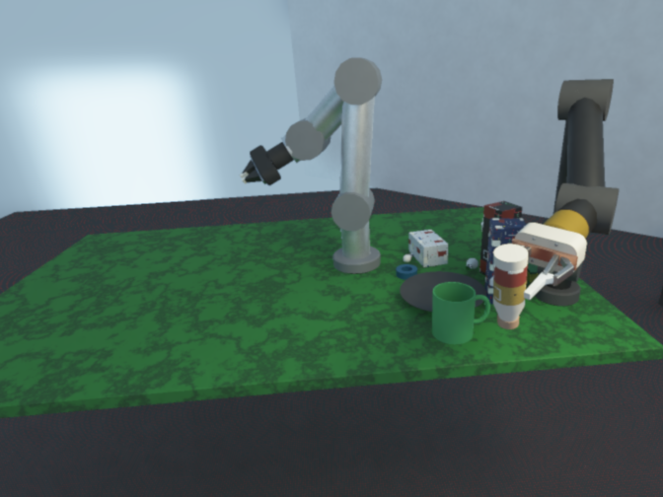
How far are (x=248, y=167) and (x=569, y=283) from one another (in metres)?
0.908

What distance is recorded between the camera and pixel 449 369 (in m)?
0.798

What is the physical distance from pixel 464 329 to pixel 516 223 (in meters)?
0.284

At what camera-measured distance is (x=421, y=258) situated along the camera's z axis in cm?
120.8

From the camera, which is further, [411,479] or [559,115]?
[411,479]

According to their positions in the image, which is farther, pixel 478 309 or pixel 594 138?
pixel 478 309

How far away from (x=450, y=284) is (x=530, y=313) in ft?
0.716

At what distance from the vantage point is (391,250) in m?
1.329

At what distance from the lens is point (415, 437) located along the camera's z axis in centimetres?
175.8

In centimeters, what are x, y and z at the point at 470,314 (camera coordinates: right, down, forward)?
(28.7, 13.5, 83.7)

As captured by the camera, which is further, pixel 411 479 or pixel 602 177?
pixel 411 479

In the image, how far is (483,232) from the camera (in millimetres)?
1089

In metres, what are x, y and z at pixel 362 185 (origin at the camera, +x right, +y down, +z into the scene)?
(0.088, -0.170, 1.125)

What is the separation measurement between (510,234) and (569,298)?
0.218 meters

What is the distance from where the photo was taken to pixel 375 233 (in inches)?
58.48

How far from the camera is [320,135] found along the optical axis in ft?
3.742

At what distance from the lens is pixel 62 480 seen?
5.734 ft
